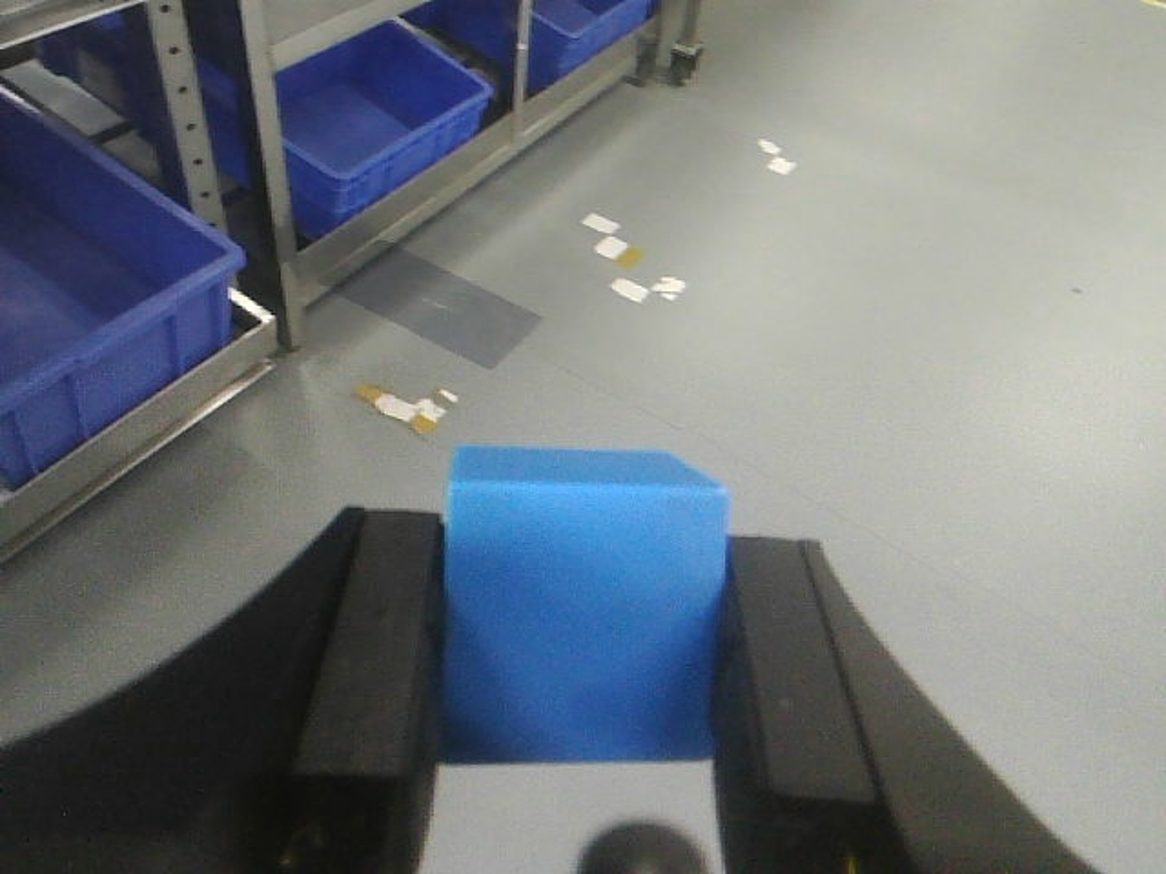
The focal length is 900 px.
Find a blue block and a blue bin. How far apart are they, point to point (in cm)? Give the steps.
Blue block: at (585, 556), depth ≈ 11.0 cm
Blue bin: at (115, 281), depth ≈ 122.4 cm
Offset in the image plane ≈ 62.5 cm
Depth offset = 122.4 − 11.0 = 111.4 cm
Straight-line distance = √(offset in the image plane² + depth offset²) = √(62.5² + 111.4²) = 127.7 cm
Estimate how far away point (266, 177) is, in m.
1.233
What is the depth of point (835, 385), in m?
1.598
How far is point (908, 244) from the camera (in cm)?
189.9
